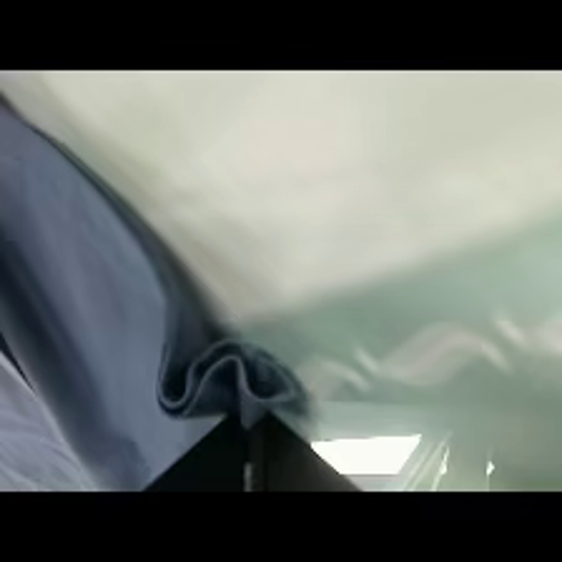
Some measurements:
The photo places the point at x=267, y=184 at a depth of 153 millimetres.
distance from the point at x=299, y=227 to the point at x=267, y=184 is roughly 14 millimetres
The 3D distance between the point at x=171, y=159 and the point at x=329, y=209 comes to 53 millimetres.
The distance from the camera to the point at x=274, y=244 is 164 millimetres.
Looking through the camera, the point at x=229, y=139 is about 153 millimetres away.
